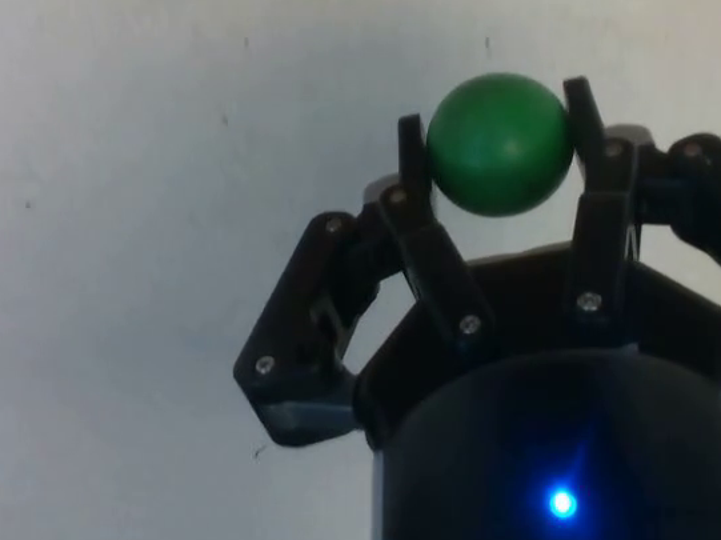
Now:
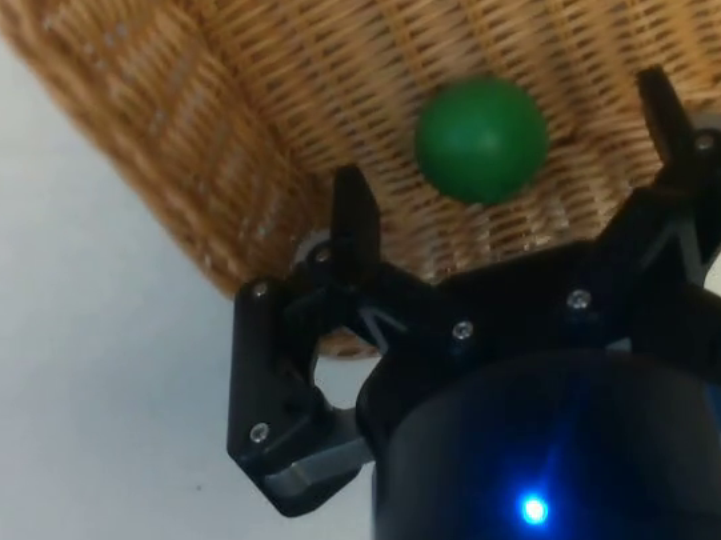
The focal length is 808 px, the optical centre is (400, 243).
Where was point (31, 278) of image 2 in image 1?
out of view
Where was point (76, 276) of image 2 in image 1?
out of view
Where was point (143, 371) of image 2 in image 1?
out of view
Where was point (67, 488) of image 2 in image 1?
out of view
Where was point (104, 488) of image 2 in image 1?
out of view
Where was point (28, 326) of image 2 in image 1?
out of view
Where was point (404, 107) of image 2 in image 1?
out of view
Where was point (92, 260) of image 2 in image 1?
out of view
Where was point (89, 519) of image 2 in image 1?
out of view
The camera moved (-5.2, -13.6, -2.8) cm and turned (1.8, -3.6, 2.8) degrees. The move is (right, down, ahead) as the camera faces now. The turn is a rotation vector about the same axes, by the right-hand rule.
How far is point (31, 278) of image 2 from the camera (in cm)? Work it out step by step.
In image 1: out of view, so can't triangulate
Depth ≈ 36.5 cm
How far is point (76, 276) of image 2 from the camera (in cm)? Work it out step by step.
In image 1: out of view, so can't triangulate
Depth ≈ 36.4 cm
